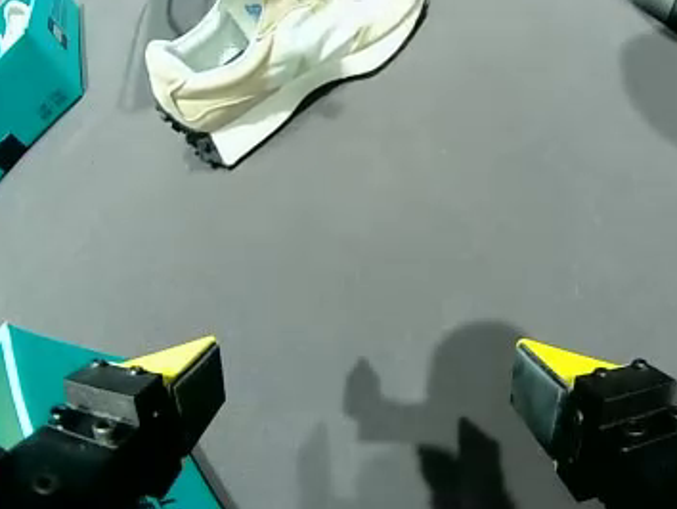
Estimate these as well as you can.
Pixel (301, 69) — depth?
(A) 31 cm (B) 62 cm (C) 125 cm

A

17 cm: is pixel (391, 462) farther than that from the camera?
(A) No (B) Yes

B

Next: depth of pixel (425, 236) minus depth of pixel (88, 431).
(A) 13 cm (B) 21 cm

B

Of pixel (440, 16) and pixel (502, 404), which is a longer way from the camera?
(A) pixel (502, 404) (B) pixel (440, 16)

B

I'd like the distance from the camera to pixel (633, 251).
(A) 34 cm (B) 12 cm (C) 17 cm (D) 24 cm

D

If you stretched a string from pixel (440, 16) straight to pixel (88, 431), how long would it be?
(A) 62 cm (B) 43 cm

B

